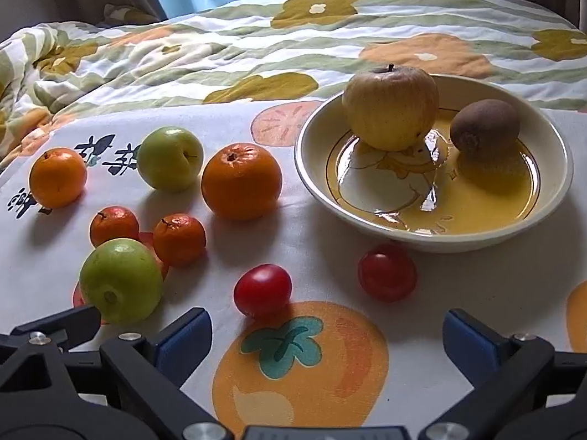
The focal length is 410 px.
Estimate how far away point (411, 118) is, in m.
0.28
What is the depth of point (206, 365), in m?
0.21
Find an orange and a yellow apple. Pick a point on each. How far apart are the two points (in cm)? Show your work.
Orange: at (242, 176), depth ≈ 26.8 cm
Yellow apple: at (390, 104), depth ≈ 27.5 cm
Gap across the image ≈ 11.1 cm
Depth gap = 27.5 − 26.8 = 0.7 cm
Distance = √(gap across the image² + depth gap²) = √(11.1² + 0.7²) = 11.1 cm
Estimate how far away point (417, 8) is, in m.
1.03
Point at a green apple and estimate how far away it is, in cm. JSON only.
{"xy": [119, 279], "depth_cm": 21.3}
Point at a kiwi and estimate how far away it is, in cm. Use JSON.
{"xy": [485, 127], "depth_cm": 27.5}
